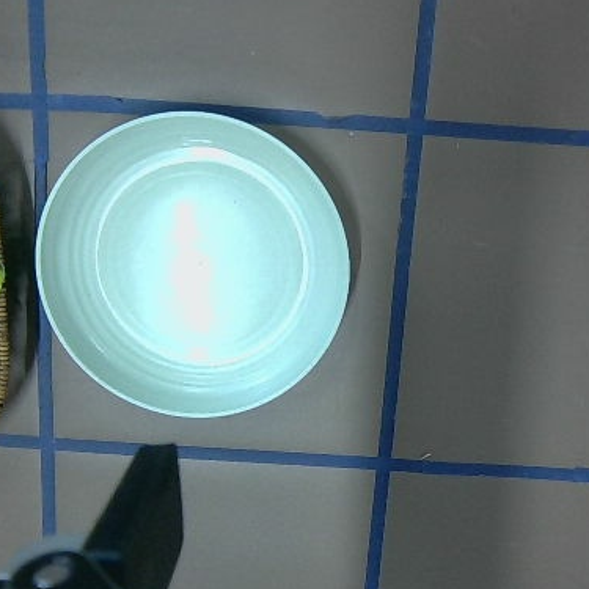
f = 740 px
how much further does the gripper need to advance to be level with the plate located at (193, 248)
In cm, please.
32.2
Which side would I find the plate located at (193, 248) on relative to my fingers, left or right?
left
